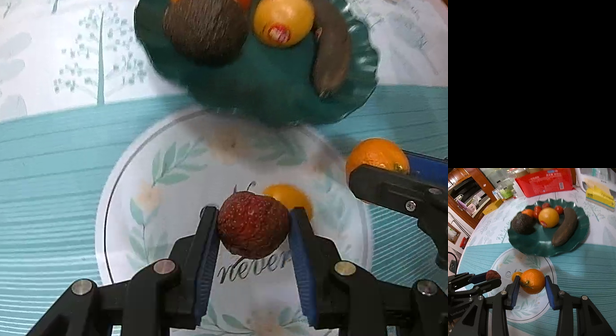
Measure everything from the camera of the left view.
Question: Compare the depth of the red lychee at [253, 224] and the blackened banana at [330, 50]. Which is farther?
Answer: the blackened banana

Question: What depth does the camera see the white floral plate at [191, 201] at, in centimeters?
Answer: about 18.1 centimeters

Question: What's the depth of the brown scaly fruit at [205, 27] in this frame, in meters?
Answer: about 0.181 meters

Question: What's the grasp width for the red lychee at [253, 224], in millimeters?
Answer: about 31 millimeters

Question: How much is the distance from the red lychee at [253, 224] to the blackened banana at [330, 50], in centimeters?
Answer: about 18.3 centimeters

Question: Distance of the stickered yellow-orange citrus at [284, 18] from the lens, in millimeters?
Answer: about 216 millimeters

